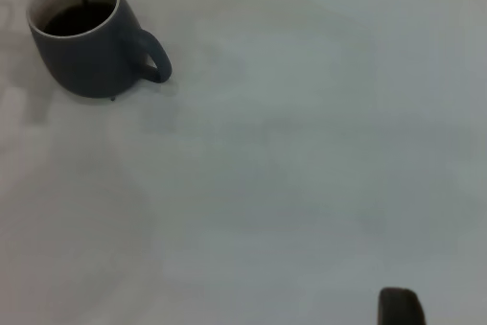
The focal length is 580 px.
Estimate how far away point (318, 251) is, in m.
0.50
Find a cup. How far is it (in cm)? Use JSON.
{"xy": [99, 62], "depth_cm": 53.1}
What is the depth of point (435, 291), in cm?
48.0
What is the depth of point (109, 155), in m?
0.54
